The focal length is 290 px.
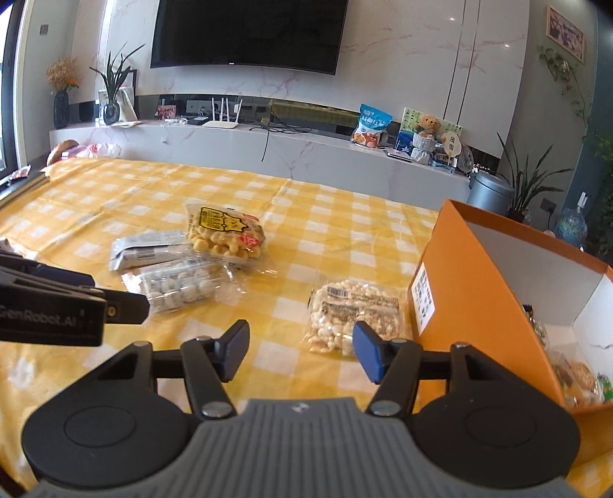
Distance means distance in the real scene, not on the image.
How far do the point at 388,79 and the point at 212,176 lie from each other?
139.6 cm

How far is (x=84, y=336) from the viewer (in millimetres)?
92

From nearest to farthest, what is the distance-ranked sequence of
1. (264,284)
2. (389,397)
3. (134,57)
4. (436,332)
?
(389,397), (436,332), (264,284), (134,57)

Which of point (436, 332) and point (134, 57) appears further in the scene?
point (134, 57)

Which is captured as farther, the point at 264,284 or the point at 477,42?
the point at 477,42

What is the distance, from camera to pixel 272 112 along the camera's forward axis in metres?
1.586

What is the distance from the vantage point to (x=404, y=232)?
16.50 inches

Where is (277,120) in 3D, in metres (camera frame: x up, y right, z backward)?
(0.849, -0.157, -1.614)

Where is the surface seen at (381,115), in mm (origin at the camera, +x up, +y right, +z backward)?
(830, 445, -1469)

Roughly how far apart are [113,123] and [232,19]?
106.3 centimetres

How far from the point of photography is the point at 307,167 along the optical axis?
1.487 metres

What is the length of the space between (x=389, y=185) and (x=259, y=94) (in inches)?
37.20

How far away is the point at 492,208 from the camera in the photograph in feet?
3.991

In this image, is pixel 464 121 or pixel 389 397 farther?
pixel 464 121

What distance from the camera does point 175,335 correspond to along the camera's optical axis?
0.676 feet

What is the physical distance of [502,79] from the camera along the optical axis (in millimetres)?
1191

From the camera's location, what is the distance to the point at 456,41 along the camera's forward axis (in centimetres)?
113.9

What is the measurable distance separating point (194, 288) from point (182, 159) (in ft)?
5.150

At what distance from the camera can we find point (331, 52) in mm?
1256

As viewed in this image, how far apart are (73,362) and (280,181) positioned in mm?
448

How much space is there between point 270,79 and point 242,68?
193mm

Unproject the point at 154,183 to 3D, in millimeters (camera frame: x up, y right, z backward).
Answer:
(134, -264, -448)

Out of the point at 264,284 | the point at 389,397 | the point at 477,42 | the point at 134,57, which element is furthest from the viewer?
the point at 134,57
